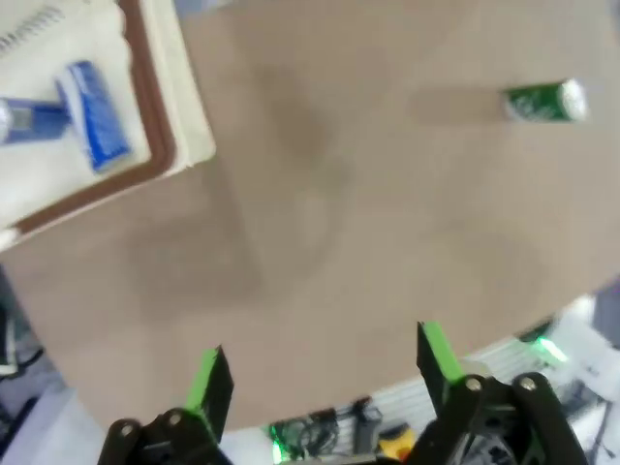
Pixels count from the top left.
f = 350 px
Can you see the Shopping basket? No.
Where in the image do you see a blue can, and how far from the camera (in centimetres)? x=96, y=116, 31 centimeters
